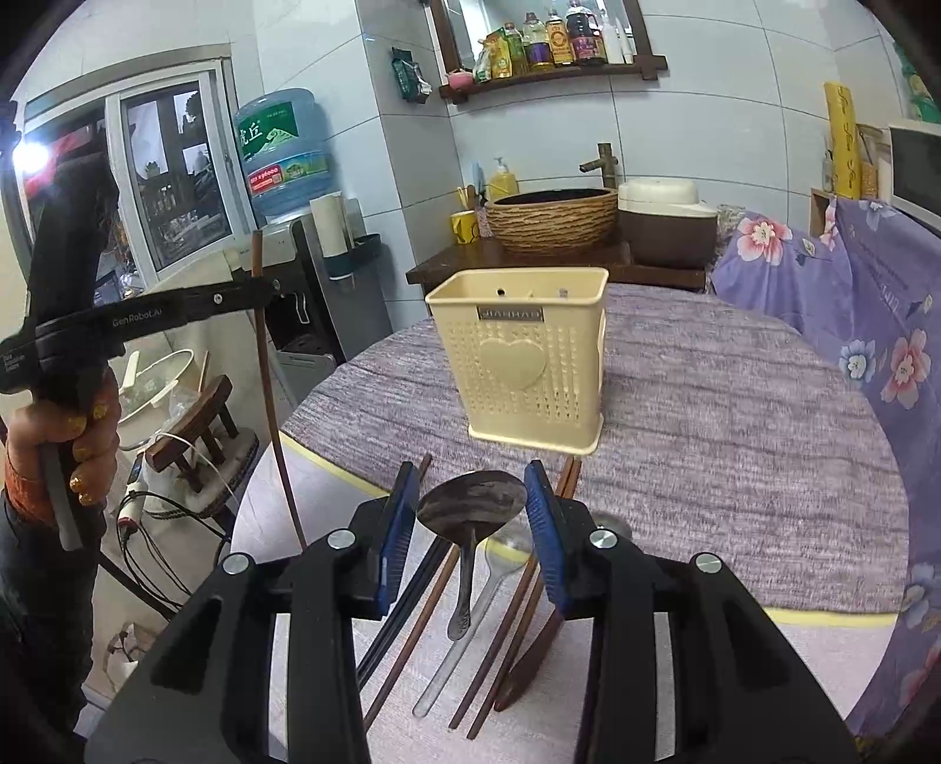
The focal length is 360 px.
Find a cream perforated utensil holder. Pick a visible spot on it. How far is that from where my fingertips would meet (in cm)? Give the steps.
Where the fingertips would meet: pixel (474, 479), depth ≈ 12.9 cm
Cream perforated utensil holder: pixel (521, 332), depth ≈ 26.9 cm
Forward = object depth − fingertip depth = 26.9 − 12.9 = 14.0 cm
Right of the fingertips ≈ 3.6 cm
Down from the fingertips ≈ -7.1 cm
Straight-line distance = √(forward² + right² + down²) = √(14.0² + 3.6² + (-7.1)²) = 16.1 cm
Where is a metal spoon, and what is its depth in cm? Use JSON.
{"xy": [469, 508], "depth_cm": 11.7}
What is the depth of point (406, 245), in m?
1.011
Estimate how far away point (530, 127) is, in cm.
98.8
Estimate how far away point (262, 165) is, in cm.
74.7
